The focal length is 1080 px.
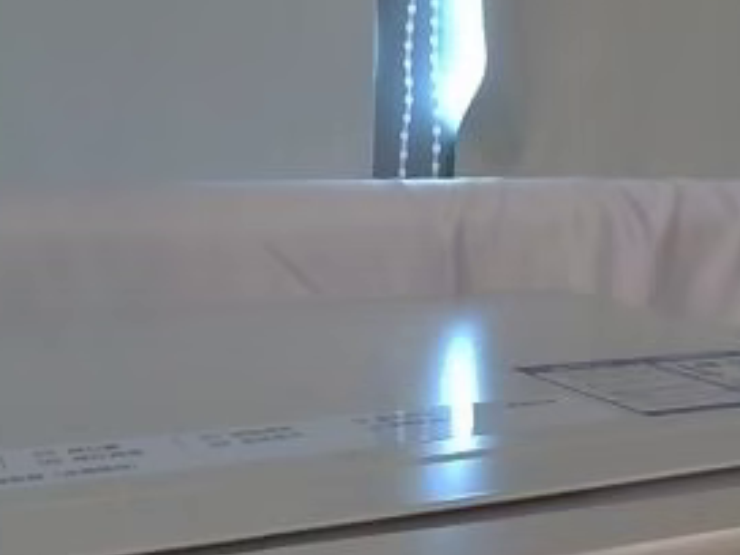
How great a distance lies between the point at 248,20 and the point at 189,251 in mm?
300

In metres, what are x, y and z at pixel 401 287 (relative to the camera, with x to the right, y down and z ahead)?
(0.016, 0.005, 0.550)

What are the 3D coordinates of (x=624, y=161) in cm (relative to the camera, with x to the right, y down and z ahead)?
(20.2, -9.1, 86.8)

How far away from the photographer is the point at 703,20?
34.49 inches

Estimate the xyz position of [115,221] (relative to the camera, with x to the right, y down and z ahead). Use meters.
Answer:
(-0.114, -0.025, 0.485)

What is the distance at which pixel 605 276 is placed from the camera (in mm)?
607

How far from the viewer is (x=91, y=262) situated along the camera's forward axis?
0.480 metres

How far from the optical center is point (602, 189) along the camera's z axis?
0.606 metres

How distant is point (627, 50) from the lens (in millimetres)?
854

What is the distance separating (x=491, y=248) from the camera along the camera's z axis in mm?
572

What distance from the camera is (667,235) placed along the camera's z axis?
0.625 m

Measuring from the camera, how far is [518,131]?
828mm

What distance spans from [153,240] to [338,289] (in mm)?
96

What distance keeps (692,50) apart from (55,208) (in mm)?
585

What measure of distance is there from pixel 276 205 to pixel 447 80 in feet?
1.047

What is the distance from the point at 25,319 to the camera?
1.539 feet

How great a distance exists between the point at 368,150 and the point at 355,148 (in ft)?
0.038

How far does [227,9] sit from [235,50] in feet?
0.090
